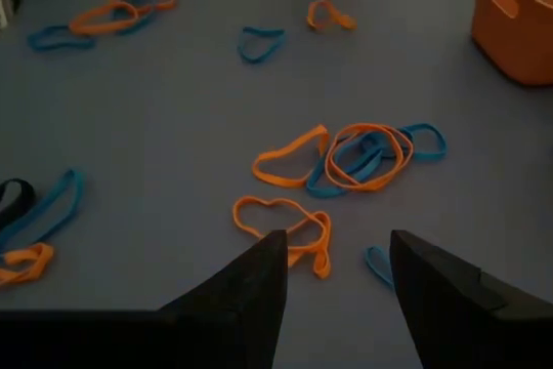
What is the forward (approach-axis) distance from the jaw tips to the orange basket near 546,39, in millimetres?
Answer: Something like 214 millimetres.
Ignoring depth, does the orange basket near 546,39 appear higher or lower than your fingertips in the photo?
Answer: In the photo, the orange basket near 546,39 appears higher than the fingertips.
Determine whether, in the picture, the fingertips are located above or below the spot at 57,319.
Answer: The fingertips appear above the spot at 57,319 in the picture.
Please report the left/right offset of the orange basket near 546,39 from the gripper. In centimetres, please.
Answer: It comes to 19.1 centimetres right.
